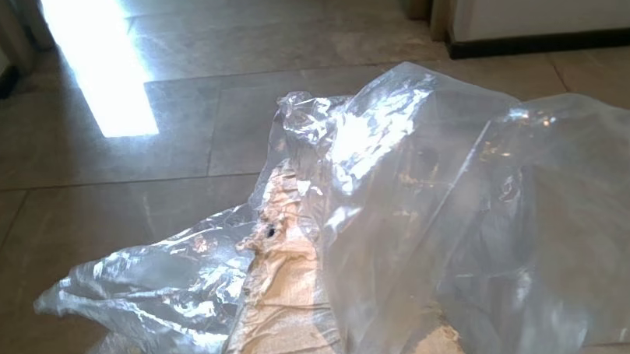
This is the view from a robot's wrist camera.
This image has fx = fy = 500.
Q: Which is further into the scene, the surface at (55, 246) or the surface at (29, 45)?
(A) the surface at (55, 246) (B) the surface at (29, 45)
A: (B)
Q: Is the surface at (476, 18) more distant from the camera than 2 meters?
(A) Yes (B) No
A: (B)
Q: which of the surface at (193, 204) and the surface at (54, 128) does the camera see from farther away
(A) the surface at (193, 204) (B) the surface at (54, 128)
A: (B)
